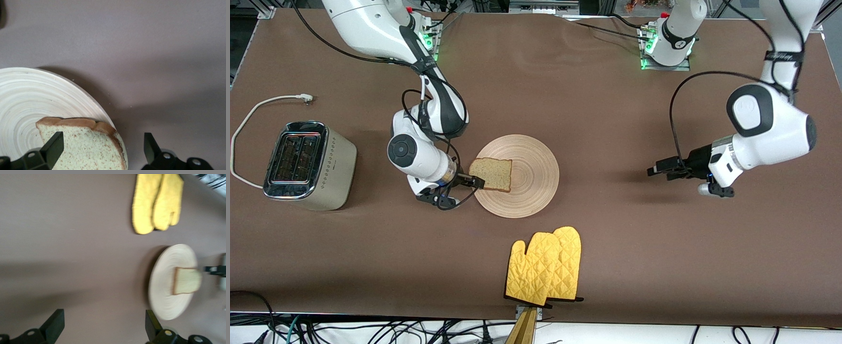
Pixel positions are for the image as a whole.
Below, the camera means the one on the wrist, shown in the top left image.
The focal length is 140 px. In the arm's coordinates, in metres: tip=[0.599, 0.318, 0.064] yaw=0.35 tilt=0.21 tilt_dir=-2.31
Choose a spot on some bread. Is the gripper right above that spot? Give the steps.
Bread: at (85, 148)
Spot straight below the gripper: (107, 129)
Gap right in the picture ≈ -0.035 m
Gap up in the picture ≈ -0.036 m
Picture right, in the arm's axes = (cos(yaw), sin(yaw)) = (cos(0.35), sin(0.35)) = (0.939, 0.343)
Picture up, in the arm's axes = (-sin(yaw), cos(yaw)) = (-0.343, 0.939)
Move = gap right * picture right + gap up * picture up = -0.035 * (0.939, 0.343) + (-0.036) * (-0.343, 0.939) = (-0.021, -0.046) m
Goal = tip + move = (0.599, 0.318) + (-0.021, -0.046) = (0.578, 0.272) m
Distance to move = sqrt((-0.021)^2 + (-0.046)^2) = 0.051 m
Lined up (within 0.02 m)? 0.051 >= 0.02, so no
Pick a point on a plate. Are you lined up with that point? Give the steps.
Plate: at (24, 103)
Spot straight below the gripper: (107, 129)
Gap right in the picture ≈ -0.148 m
Gap up in the picture ≈ 0.019 m
Picture right, in the arm's axes = (cos(yaw), sin(yaw)) = (cos(0.35), sin(0.35)) = (0.939, 0.343)
Picture up, in the arm's axes = (-sin(yaw), cos(yaw)) = (-0.343, 0.939)
Move = gap right * picture right + gap up * picture up = -0.148 * (0.939, 0.343) + 0.019 * (-0.343, 0.939) = (-0.145, -0.033) m
Goal = tip + move = (0.599, 0.318) + (-0.145, -0.033) = (0.454, 0.285) m
Distance to move = sqrt((-0.145)^2 + (-0.033)^2) = 0.149 m
Lined up (within 0.02 m)? 0.149 >= 0.02, so no
